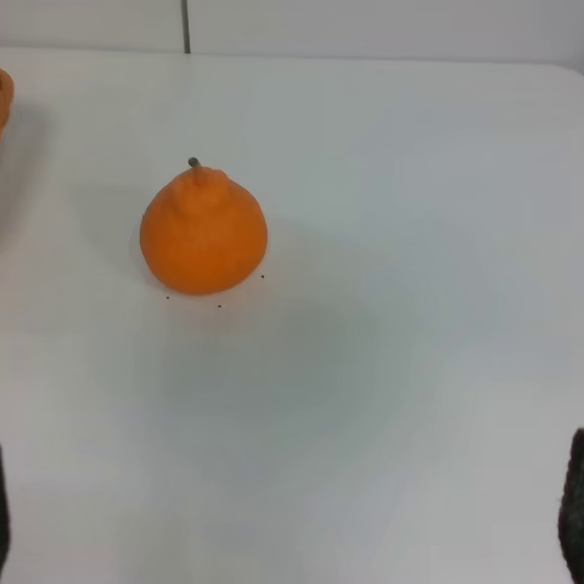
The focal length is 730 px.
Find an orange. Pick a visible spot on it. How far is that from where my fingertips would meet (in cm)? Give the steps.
Where the fingertips would meet: pixel (285, 484), depth: about 12.0 cm
Orange: pixel (203, 228), depth: about 45.0 cm
Forward = object depth - fingertip depth = 45.0 - 12.0 = 33.0 cm
Right of the fingertips: about -3.7 cm
Down from the fingertips: about -7.3 cm
Distance = sqrt(forward^2 + right^2 + down^2) = sqrt(33.0^2 + (-3.7)^2 + (-7.3)^2) = 34.0 cm
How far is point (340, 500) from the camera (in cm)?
39.2
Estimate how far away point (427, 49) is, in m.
0.667
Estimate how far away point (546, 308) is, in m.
0.469
